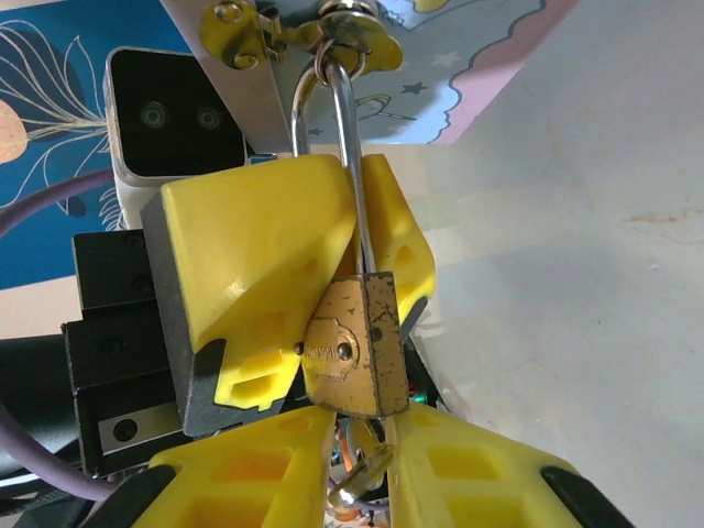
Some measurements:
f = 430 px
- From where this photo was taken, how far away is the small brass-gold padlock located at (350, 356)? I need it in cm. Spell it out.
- Eight centimetres.
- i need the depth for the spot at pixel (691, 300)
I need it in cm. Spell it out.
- Ten centimetres.
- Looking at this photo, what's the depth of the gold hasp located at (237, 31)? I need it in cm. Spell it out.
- Eight centimetres.
